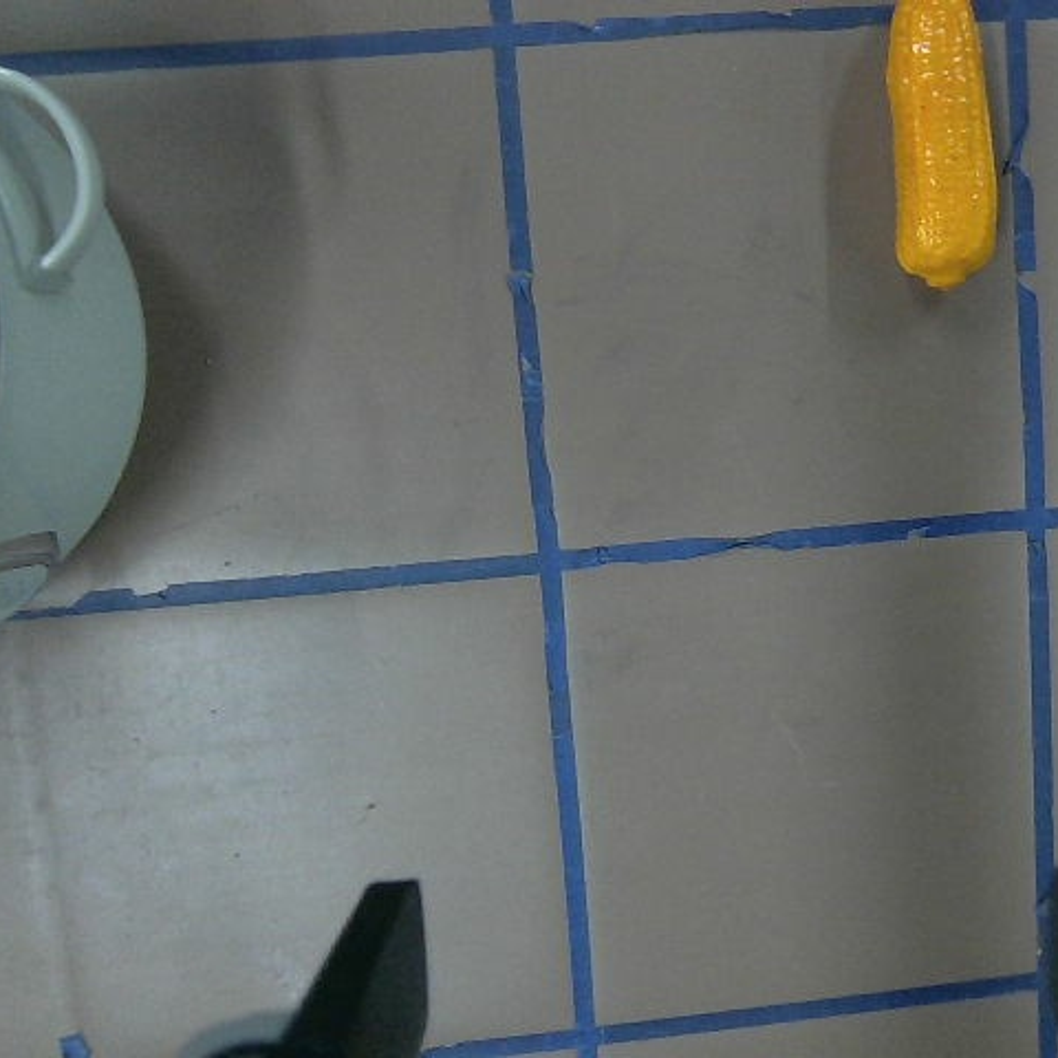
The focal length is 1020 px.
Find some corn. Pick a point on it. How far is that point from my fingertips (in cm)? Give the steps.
Where the fingertips would meet: at (730, 905), depth ≈ 16.0 cm
Corn: at (944, 164), depth ≈ 43.3 cm
Ahead = object depth − fingertip depth = 43.3 − 16.0 = 27.3 cm
Right of the fingertips ≈ 11.0 cm
Down from the fingertips ≈ -21.2 cm
Distance = √(ahead² + right² + down²) = √(27.3² + 11.0² + (-21.2)²) = 36.3 cm
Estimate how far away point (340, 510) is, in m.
0.466
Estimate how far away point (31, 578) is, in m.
0.396
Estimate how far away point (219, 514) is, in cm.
46.2
